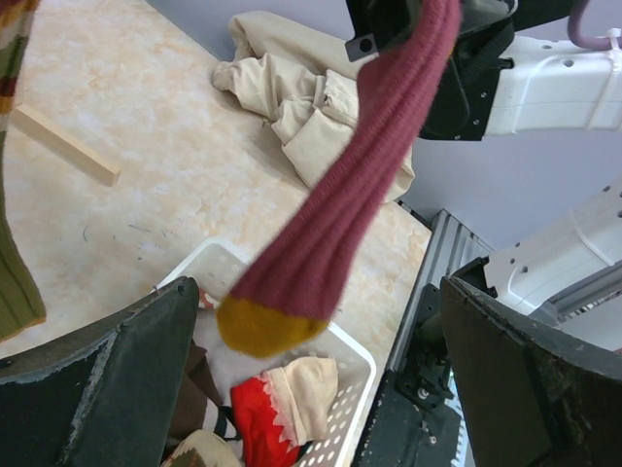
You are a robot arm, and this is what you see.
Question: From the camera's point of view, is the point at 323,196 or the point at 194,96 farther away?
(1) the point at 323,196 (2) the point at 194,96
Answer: 2

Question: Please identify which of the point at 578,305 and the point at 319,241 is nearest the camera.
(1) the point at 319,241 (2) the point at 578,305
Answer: 1

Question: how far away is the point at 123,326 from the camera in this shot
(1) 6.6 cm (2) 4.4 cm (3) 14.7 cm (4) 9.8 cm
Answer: 4

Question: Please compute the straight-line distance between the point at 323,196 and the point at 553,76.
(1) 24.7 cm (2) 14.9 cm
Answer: 1

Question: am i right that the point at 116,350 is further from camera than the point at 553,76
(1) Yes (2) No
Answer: 2

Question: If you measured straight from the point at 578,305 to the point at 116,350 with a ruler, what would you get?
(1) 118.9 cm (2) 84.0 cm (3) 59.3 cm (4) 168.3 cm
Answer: 2

